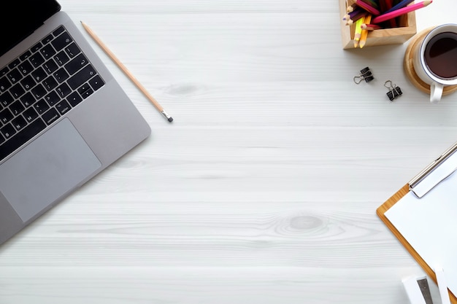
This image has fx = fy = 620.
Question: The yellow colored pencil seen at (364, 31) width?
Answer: 7 mm

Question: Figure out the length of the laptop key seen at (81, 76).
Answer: 41 mm

